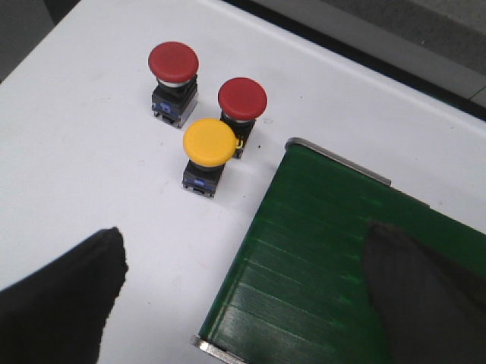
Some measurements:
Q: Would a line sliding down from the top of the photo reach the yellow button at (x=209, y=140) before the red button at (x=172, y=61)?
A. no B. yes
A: A.
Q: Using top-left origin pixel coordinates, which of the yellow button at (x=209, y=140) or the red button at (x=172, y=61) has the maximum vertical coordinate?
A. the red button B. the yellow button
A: B.
